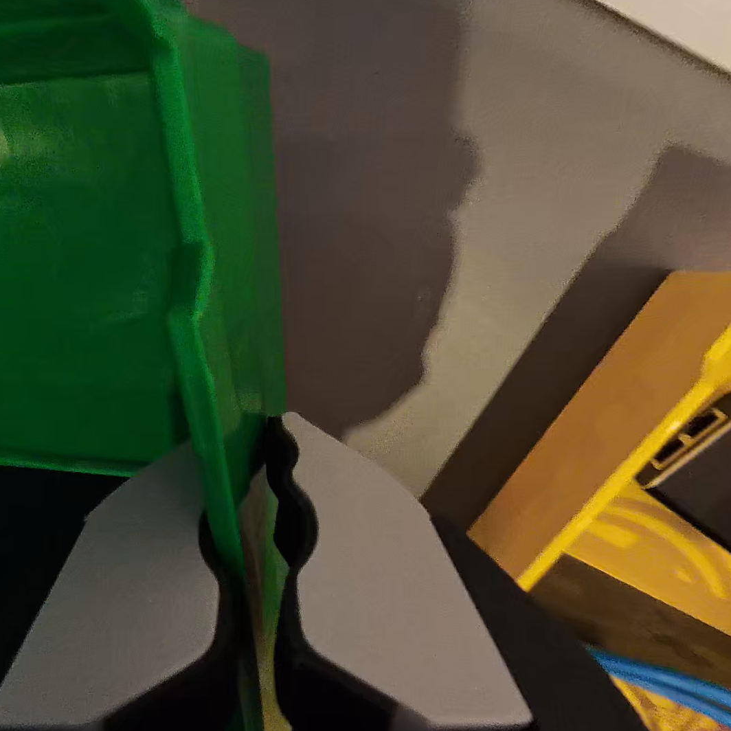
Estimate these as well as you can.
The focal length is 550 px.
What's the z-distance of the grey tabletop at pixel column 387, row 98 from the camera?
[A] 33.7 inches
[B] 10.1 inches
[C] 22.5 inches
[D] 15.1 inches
B

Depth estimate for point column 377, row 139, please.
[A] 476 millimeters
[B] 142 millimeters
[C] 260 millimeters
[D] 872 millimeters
C

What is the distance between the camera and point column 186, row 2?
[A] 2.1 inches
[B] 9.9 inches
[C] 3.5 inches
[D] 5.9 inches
B

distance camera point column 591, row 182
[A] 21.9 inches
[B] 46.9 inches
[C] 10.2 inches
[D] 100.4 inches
C

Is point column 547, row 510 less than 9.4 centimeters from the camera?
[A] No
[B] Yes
A

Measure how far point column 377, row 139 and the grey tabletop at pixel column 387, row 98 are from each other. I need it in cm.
1.5 centimeters.

